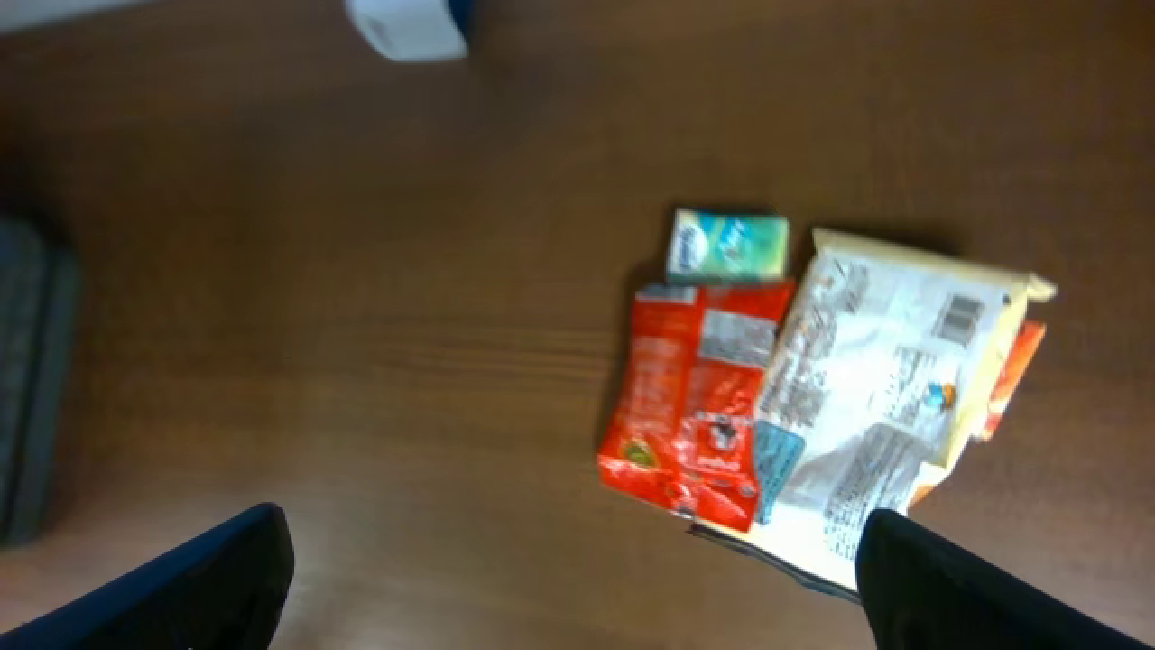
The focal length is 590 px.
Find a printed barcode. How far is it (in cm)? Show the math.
Pixel: (964, 307)
Opposite edges: (950, 340), (967, 298)
Size in pixels = √((967 − 950)² + (340 − 298)²) = 45 px
Physical size ≈ 2.5 cm
Distance from the camera = focal length × physical size / size in pixels = 590 × 2.5 / 45 = 32.8 cm
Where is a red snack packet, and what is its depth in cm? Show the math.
Pixel: (675, 459)
Opposite edges: (672, 509), (710, 288)
Size in pixels = √((710 − 672)² + (509 − 288)²) = 224 px
Physical size ≈ 14.7 cm
Distance from the camera = focal length × physical size / size in pixels = 590 × 14.7 / 224 = 38.7 cm
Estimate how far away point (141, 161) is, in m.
0.632
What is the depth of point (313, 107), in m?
0.565
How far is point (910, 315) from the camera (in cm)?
33.3
